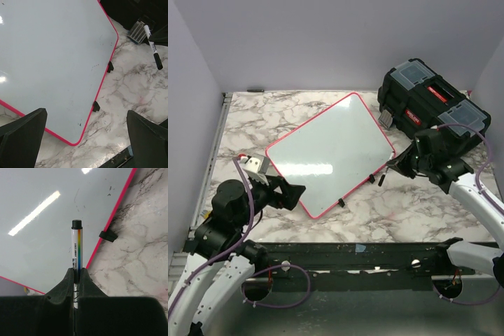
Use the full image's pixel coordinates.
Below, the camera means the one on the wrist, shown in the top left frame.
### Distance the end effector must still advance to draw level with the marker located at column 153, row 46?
approx. 24.3 cm

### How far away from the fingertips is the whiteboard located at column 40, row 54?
approx. 20.4 cm

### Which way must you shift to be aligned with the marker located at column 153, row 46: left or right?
right

